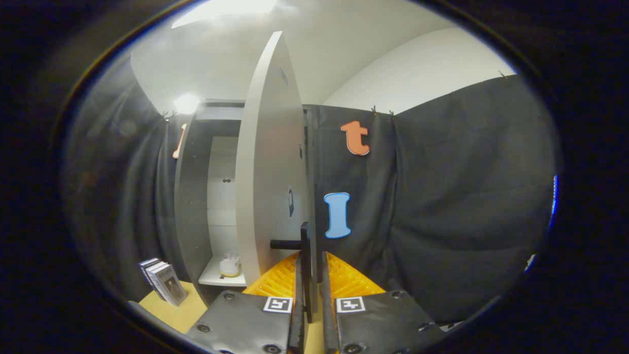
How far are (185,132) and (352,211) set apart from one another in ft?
2.900

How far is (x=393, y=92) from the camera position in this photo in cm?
107.9

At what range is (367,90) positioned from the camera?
139.4cm

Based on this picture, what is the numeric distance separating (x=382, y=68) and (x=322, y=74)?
0.751 meters

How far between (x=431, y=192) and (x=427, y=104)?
645 mm

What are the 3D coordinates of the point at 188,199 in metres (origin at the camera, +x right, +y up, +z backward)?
(-0.358, -0.066, -0.371)

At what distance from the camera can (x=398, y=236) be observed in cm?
87.4

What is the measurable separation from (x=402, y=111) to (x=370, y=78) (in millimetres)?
697

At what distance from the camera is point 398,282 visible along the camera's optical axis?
0.744 m

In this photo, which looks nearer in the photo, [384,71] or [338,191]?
[338,191]

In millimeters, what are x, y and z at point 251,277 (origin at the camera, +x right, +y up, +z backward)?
(-48, -87, -98)

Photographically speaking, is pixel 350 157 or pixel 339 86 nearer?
pixel 350 157

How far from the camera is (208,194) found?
55.6cm

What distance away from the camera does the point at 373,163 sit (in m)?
0.971

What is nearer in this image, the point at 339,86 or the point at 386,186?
the point at 386,186

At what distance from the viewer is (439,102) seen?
70.0 centimetres

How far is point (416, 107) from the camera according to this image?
34.56 inches

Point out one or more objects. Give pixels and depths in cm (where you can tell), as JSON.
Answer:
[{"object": "white shelf", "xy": [211, 277], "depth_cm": 33.6}, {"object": "wooden tabletop", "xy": [174, 311]}, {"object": "cabinet", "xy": [190, 200], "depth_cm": 38.4}, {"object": "door handle", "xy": [304, 250]}]
